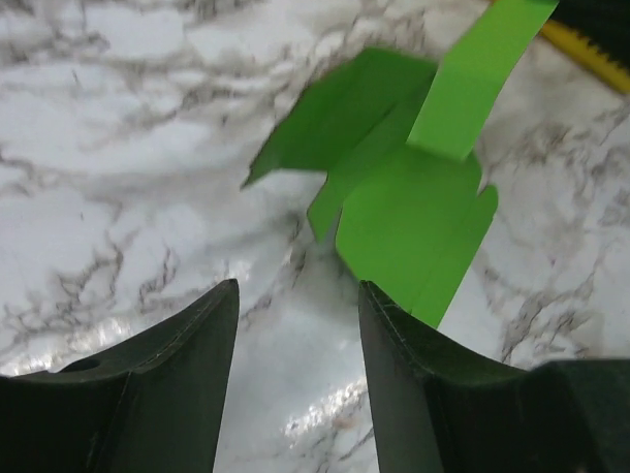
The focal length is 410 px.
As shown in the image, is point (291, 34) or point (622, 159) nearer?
point (291, 34)

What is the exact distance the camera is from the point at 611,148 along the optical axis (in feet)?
1.338

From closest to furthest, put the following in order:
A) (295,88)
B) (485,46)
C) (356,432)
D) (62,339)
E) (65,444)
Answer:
(65,444) → (485,46) → (62,339) → (356,432) → (295,88)

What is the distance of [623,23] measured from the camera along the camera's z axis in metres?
0.173

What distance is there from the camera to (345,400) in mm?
229

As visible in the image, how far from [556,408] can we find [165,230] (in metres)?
0.215

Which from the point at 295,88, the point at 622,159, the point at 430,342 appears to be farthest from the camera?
the point at 622,159

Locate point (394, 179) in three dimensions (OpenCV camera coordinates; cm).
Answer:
(4.9, -3.6, 25.2)

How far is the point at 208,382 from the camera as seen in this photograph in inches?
4.13

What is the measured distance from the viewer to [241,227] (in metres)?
0.238

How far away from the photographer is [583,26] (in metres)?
0.179

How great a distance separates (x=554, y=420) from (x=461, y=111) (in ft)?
0.397

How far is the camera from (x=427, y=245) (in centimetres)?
26.6

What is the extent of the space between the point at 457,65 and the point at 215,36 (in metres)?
0.195

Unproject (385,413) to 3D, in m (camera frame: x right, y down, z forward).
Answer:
(0.016, 0.040, 0.091)

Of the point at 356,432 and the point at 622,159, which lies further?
the point at 622,159

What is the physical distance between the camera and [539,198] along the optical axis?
34.3 centimetres

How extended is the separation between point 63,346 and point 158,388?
0.148 m

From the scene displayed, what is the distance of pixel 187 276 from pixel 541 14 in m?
0.205

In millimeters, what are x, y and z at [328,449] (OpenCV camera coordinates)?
(8, 116, 218)

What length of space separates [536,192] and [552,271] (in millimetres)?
69

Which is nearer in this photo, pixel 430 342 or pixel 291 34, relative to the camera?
pixel 430 342

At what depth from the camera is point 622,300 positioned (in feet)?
1.126
